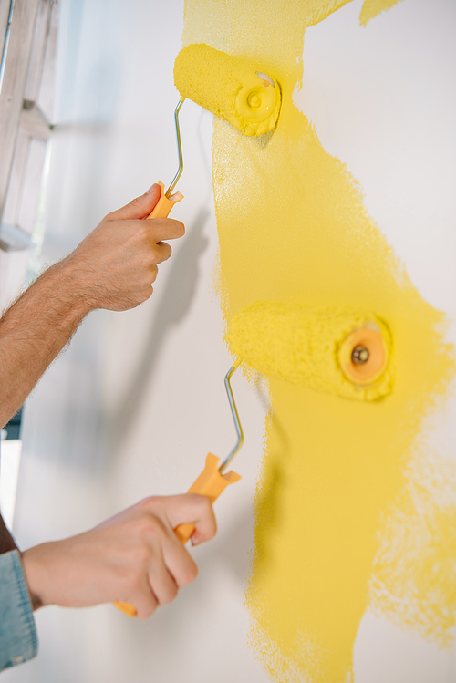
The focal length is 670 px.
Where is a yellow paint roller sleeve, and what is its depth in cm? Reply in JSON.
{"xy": [309, 347], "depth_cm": 56.5}
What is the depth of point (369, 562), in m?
0.607
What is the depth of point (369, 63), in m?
0.637
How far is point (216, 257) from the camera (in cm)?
82.9
